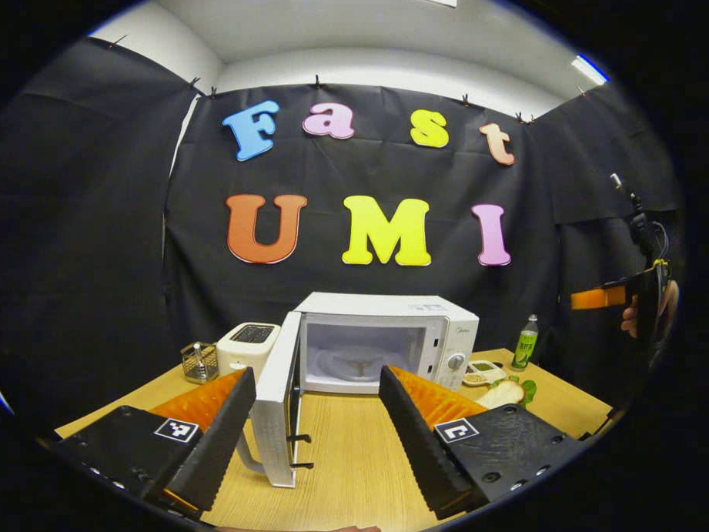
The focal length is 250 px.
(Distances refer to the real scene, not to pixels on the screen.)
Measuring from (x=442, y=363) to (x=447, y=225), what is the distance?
65.3 cm

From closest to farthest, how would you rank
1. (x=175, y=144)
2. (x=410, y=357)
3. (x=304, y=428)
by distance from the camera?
(x=304, y=428)
(x=410, y=357)
(x=175, y=144)

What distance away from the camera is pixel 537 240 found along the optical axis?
96.3 cm

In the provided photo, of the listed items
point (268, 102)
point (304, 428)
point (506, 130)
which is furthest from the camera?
point (506, 130)

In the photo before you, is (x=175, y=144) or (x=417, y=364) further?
(x=175, y=144)

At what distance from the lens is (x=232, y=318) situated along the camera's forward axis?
33.12 inches

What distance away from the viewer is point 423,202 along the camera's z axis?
0.951 meters

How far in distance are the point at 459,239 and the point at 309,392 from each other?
831 mm

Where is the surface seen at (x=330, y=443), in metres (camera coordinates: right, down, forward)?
(-0.031, 0.368, 0.340)

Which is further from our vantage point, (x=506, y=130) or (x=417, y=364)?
(x=506, y=130)

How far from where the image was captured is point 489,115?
975mm

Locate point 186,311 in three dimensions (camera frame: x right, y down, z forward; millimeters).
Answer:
(-679, 214, 821)

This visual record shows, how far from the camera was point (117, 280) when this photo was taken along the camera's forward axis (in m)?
0.562

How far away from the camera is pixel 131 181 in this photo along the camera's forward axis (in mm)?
579

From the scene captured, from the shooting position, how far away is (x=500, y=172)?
96.5cm

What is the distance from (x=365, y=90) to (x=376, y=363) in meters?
1.310

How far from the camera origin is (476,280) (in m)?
0.946

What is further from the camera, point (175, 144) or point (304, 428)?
point (175, 144)

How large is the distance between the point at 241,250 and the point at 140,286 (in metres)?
0.443

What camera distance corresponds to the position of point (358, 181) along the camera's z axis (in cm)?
92.7

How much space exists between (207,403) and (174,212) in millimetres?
1028

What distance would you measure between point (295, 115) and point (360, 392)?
1.195 meters

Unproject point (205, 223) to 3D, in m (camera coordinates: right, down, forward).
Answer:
(-0.580, -0.192, 0.825)
